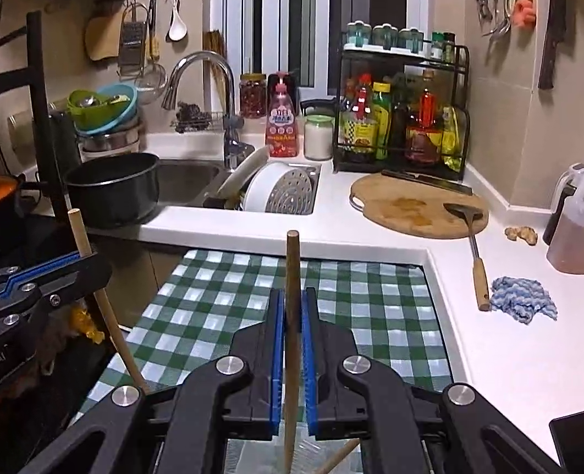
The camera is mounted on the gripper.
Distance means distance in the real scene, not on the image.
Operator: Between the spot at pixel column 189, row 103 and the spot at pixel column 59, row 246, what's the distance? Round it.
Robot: 27 inches.
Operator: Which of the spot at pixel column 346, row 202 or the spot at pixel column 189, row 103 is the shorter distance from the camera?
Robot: The spot at pixel column 346, row 202.
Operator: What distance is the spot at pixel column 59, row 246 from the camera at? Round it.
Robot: 27 inches.
